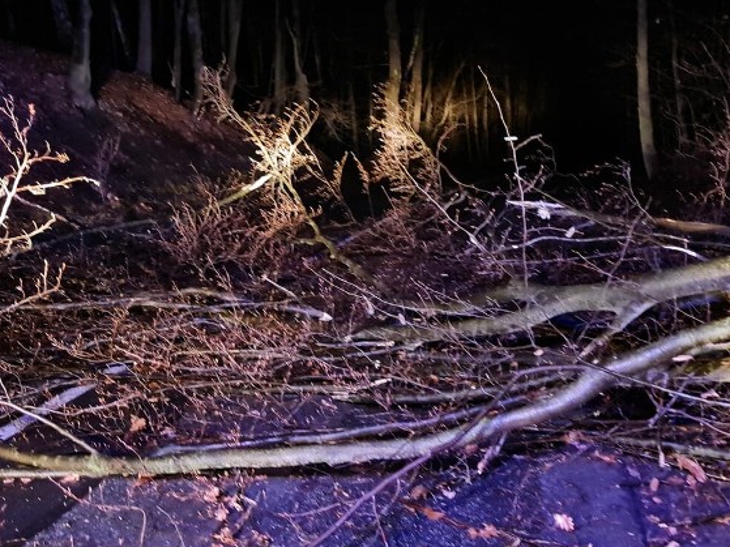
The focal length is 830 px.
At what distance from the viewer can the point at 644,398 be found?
231 inches

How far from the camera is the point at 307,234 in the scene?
1450 cm

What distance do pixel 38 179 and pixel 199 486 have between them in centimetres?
1103

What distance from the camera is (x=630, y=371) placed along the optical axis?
5.00 metres

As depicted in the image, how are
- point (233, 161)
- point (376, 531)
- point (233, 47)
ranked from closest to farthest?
1. point (376, 531)
2. point (233, 161)
3. point (233, 47)

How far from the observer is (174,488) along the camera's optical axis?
15.8 feet

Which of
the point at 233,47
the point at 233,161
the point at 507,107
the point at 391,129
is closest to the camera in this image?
the point at 391,129

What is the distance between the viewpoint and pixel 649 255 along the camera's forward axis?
7.18 meters

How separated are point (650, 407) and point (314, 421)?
2.40 meters

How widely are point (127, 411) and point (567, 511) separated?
319 centimetres

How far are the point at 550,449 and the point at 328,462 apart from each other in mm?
1424

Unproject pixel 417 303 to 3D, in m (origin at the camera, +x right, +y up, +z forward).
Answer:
(0.40, -0.23, 6.28)

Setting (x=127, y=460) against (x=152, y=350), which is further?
(x=152, y=350)

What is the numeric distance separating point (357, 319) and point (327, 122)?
22.3 m

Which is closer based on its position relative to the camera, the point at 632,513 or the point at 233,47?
the point at 632,513

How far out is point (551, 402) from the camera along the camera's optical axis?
4906 mm

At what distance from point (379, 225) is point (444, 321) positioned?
446cm

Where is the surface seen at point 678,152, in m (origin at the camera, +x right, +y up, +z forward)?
(8.99, 3.49, 23.43)

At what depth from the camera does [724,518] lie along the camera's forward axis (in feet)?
13.9

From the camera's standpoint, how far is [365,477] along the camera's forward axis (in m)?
4.92

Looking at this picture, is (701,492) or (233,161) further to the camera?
(233,161)

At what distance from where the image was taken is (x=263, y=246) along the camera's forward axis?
9806 millimetres

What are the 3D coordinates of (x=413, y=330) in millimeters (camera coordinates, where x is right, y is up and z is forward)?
(350, -415, 5977)
